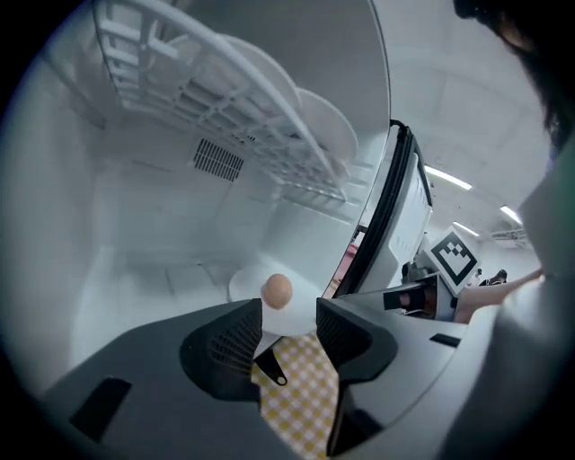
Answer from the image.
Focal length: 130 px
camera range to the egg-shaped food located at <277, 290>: 18.5 centimetres
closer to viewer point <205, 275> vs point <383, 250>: point <205, 275>
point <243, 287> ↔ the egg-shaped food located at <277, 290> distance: 5.8 centimetres
